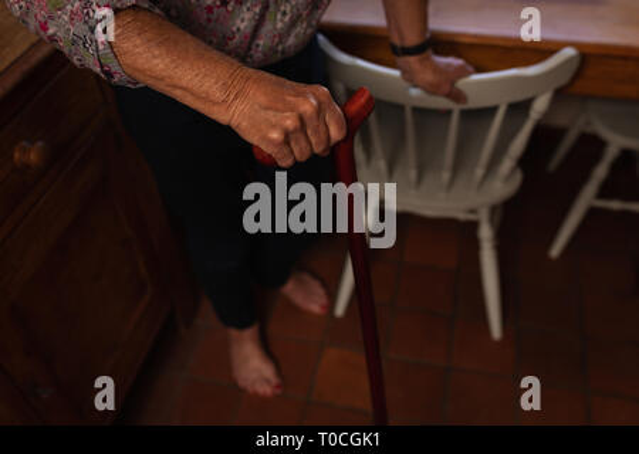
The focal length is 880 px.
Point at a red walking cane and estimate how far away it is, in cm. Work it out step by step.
Pixel: (355, 244)
Endpoints: (344, 105), (381, 423)
Size in the image = sqrt((381 - 344)^2 + (423 - 105)^2) = 320 px
Actual size: about 57.0 cm
Depth = focal length * actual size / size in the image = 880 * 57.0 / 320 = 156.8 cm
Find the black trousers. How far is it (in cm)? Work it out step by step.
Pixel: (217, 190)
Endpoints: (195, 111), (254, 321)
Size in the image = sqrt((254 - 195)^2 + (321 - 111)^2) = 218 px
Actual size: about 44.7 cm
Depth = focal length * actual size / size in the image = 880 * 44.7 / 218 = 180.4 cm
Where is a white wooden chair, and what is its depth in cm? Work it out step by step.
Pixel: (448, 148)
Endpoints: (340, 315), (484, 74)
Size in the image = sqrt((484 - 340)^2 + (315 - 74)^2) = 281 px
Actual size: about 62.5 cm
Depth = focal length * actual size / size in the image = 880 * 62.5 / 281 = 195.7 cm
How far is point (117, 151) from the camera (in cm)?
182.2
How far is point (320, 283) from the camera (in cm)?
239.8
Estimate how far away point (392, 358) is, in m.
2.238
